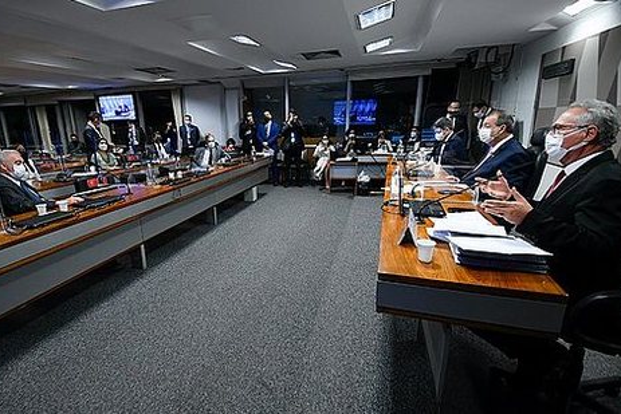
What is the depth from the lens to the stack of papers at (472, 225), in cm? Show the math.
Opposite edges: (427, 231), (503, 226)
True size parallel to the image plane ≈ 37.1 cm
Size in the image = √((503 − 427)² + (231 − 226)²) = 76 px
Focal length ≈ 320 px
Depth = focal length × true size ÷ size in the image = 320 × 37.1 ÷ 76 = 156.2 cm
